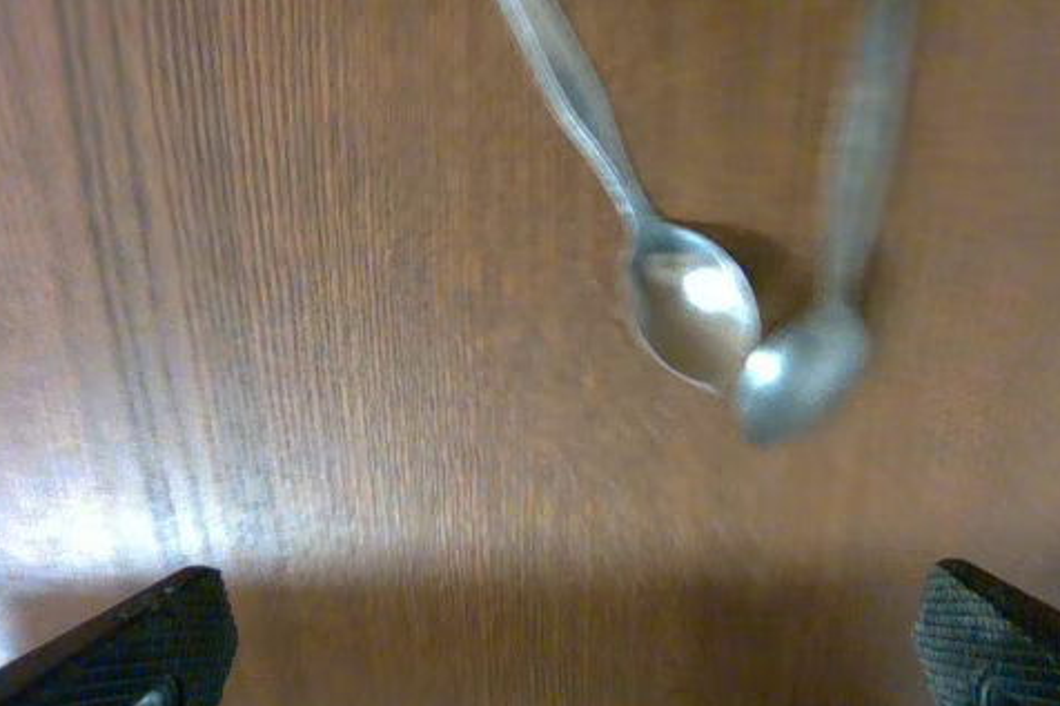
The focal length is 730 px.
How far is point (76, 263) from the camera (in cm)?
17.3
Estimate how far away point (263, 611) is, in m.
0.204
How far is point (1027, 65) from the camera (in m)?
0.165
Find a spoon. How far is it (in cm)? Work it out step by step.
Location: (805, 366)
Endpoints: (779, 438), (914, 26)
Size in pixels = √((914 − 779)² + (438 − 26)²) = 434 px
True size ≈ 10.4 cm
Distance from the camera = focal length × true size ÷ size in pixels = 730 × 10.4 ÷ 434 = 17.5 cm
